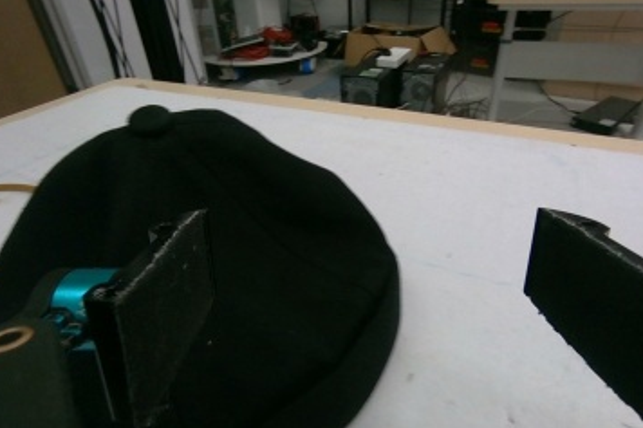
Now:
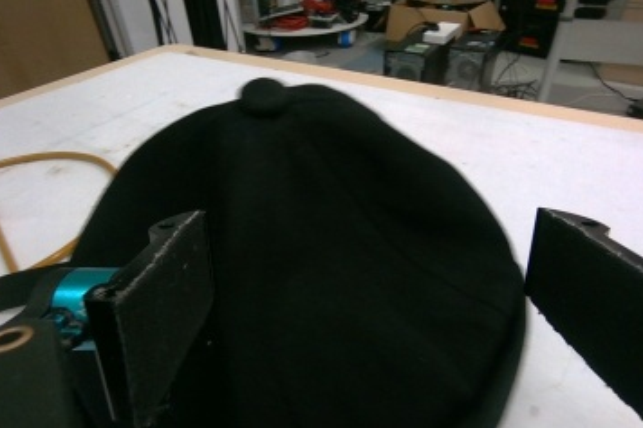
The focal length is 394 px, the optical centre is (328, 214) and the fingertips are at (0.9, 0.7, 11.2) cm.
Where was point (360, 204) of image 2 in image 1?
[243, 207]
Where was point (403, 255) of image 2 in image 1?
[283, 248]
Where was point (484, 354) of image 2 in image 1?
[347, 326]
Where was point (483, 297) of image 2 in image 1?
[352, 279]
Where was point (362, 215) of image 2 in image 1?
[245, 216]
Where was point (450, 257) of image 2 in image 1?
[326, 248]
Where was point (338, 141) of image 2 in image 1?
[219, 155]
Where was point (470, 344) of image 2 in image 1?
[335, 318]
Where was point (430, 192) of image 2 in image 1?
[303, 193]
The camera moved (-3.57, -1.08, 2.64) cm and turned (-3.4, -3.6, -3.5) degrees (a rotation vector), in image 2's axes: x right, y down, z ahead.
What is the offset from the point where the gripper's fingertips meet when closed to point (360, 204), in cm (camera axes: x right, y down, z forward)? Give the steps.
Same point in image 1: (243, 207)
Lens distortion: small
Without the rotation = (243, 207) rotated by (3.4, 3.6, 3.5) degrees = (270, 179)
Parallax in x = 270 - 360 = -90 px
Pixels from centre = 270 - 328 = -58 px
Depth = (focal length * move right - pixels from centre * move ahead) / parallax = (394 * (-3.57) - (-58) * 2.64) / (-90) = (-1406.58 - (-153.12)) / (-90) = -1253.46 / (-90) = 13.9 cm
Right of the camera = (x - centre x) * depth / focal length = (360 - 328) * 13.9 / 394 = 1.1 cm
Down from the camera = (y - centre y) * depth / focal length = (204 - 214) * 13.9 / 394 = -0.4 cm
Offset = (right, down, depth) - fingertips = (1.1, -0.4, 13.9) - (0.9, 0.7, 11.2) = (0.2, -1.1, 2.7) cm
Between the fingers? no
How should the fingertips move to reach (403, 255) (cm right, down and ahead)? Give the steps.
Same point in image 1: (283, 248)
Lens distortion: small
Without the rotation = (283, 248) rotated by (3.4, 3.6, 3.5) degrees = (307, 222)
Parallax in x = 307 - 403 = -96 px
Pixels from centre = 307 - 328 = -21 px
Depth = (focal length * move right - pixels from centre * move ahead) / parallax = (394 * (-3.57) - (-21) * 2.64) / (-96) = (-1406.58 - (-55.44)) / (-96) = -1351.14 / (-96) = 14.1 cm
Right of the camera = (x - centre x) * depth / focal length = (403 - 328) * 14.1 / 394 = 2.7 cm
Down from the camera = (y - centre y) * depth / focal length = (255 - 214) * 14.1 / 394 = 1.5 cm
Offset = (right, down, depth) - fingertips = (2.7, 1.5, 14.1) - (0.9, 0.7, 11.2) = (1.8, 0.8, 2.9) cm
Between the fingers? no
